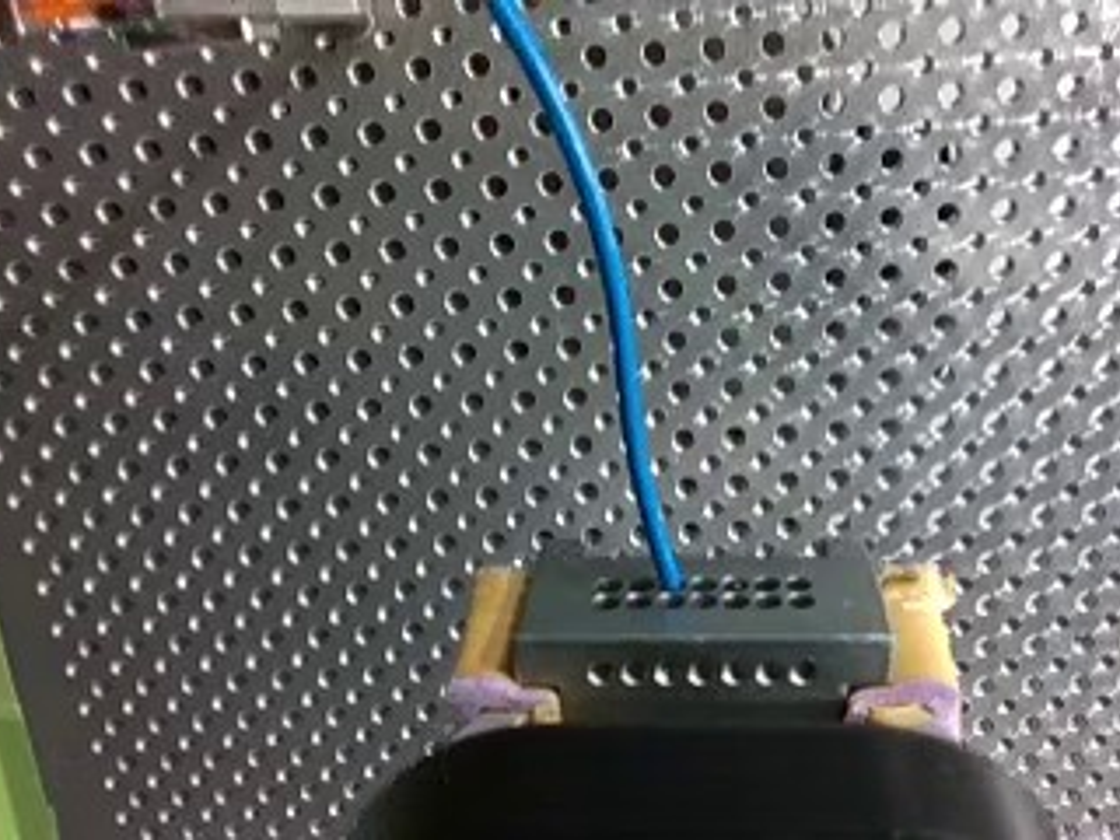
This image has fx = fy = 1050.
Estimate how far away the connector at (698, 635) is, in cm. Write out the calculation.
Actual size ~ 4.1 cm
Edge pixels: (513, 629), (891, 643)
Size in pixels = sqrt((891 - 513)**2 + (643 - 629)**2) = 378 px
Depth = focal length * actual size / size in pixels = 1050 * 4.1 / 378 = 11.4 cm
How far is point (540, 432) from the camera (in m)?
0.410
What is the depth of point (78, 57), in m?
0.362
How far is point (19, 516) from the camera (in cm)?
42.9
